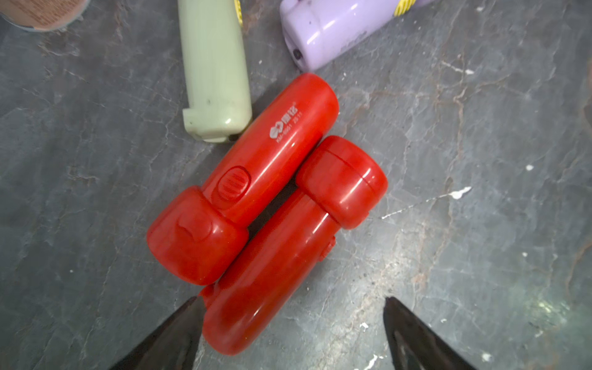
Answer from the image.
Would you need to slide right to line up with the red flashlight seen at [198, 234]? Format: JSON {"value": false}
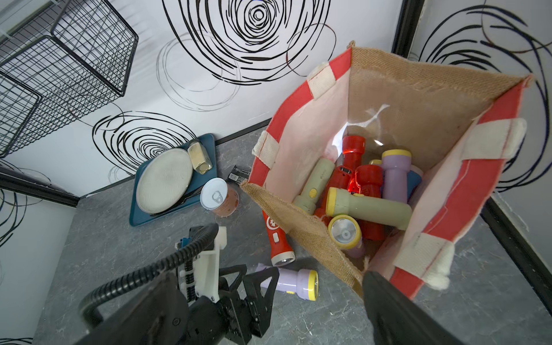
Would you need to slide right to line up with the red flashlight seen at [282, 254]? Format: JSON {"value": true}
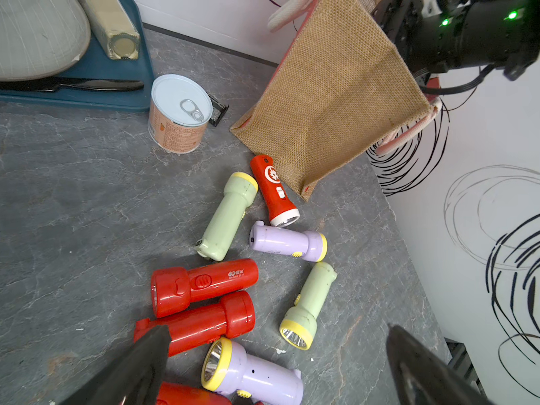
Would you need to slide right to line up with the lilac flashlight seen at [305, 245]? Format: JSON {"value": true}
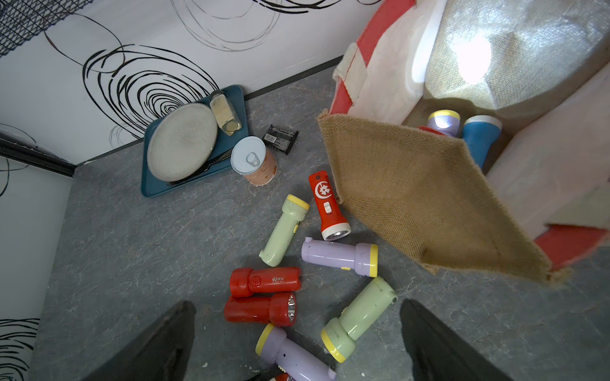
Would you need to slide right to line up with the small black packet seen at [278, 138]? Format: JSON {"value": false}
